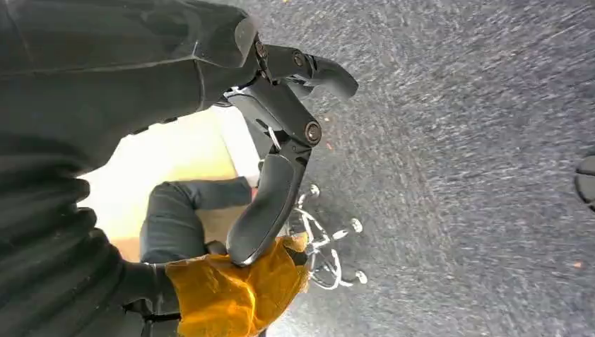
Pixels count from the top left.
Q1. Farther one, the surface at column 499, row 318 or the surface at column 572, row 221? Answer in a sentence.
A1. Between the surface at column 499, row 318 and the surface at column 572, row 221, the greater distance from the camera belongs to the surface at column 499, row 318.

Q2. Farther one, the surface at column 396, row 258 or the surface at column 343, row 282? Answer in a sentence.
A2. Between the surface at column 396, row 258 and the surface at column 343, row 282, the greater distance from the camera belongs to the surface at column 343, row 282.

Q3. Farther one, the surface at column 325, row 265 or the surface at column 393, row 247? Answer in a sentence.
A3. Between the surface at column 325, row 265 and the surface at column 393, row 247, the greater distance from the camera belongs to the surface at column 325, row 265.

